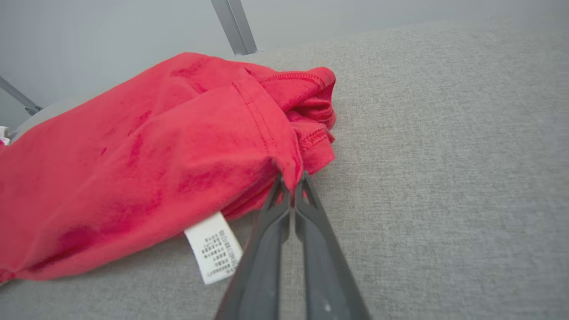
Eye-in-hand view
Range to pixel (x=182, y=143)? Measure in cm. Answer in a sentence.
Relative to the camera, pixel (x=182, y=143) sits at a depth of 12.1cm.
Could you tell me how far apart pixel (x=184, y=135) and pixel (x=182, y=143) really are? Measure in cm. Answer in a sentence.
Measured point to point, pixel (x=184, y=135) and pixel (x=182, y=143) are 0.5cm apart.
which is nearer, pixel (x=457, y=178) or pixel (x=219, y=74)
Answer in a sentence.
Between pixel (x=457, y=178) and pixel (x=219, y=74), the one closer to the camera is pixel (x=457, y=178).
If I'm looking through this camera, how far away is pixel (x=184, y=135)? Measure in cm. Answer in a sentence.
Along the camera's viewing axis, pixel (x=184, y=135) is 12.2cm out.
Looking at this photo, is pixel (x=401, y=162) farther from the camera than pixel (x=388, y=36)?
No.
In this picture, how far from the camera is pixel (x=68, y=222)? Measure in cm. Answer in a sentence.
The distance between the lens and pixel (x=68, y=222) is 13.8cm.
What's the 3D distance pixel (x=68, y=222) to pixel (x=457, y=178)? Measure in cm. Answer in a sentence.
The distance from pixel (x=68, y=222) to pixel (x=457, y=178) is 25.0cm.
